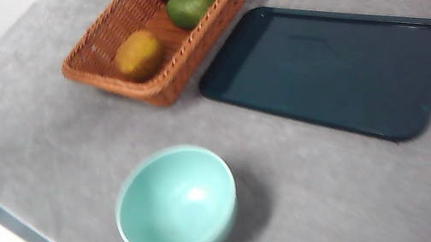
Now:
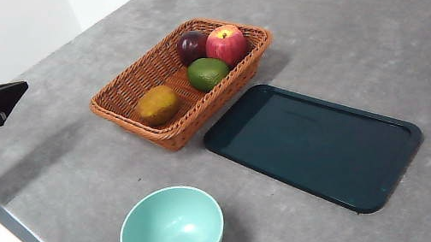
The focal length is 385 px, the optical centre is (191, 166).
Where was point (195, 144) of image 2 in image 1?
[190, 93]
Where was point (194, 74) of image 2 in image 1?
[175, 10]
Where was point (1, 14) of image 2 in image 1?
out of view
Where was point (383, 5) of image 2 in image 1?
out of view
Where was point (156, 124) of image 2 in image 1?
[142, 78]
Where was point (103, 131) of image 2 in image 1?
[85, 97]
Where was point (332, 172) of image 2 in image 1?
[357, 98]
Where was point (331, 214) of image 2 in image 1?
[363, 149]
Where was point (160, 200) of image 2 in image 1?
[158, 168]
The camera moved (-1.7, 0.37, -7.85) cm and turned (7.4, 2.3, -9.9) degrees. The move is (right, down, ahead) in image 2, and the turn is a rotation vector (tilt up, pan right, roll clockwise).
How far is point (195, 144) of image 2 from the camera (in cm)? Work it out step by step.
Match in image 1: (190, 93)
Lens distortion: small
Corrected for the turn = (190, 93) rotated by (-7.4, -2.3, 9.9) degrees = (183, 143)
Disparity in x = 183 - 195 = -12 px
Pixels from centre = 183 - 191 = -8 px
Depth = (focal length * move right - pixels from centre * move ahead) / disparity = (385 * (-1.7) - (-8) * (-7.85)) / (-12) = (-654.5 - 62.8) / (-12) = -717.3 / (-12) = 59.8 cm
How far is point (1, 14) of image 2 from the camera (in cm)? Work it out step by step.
Match in image 1: out of view, so can't triangulate
Depth: about 141.3 cm
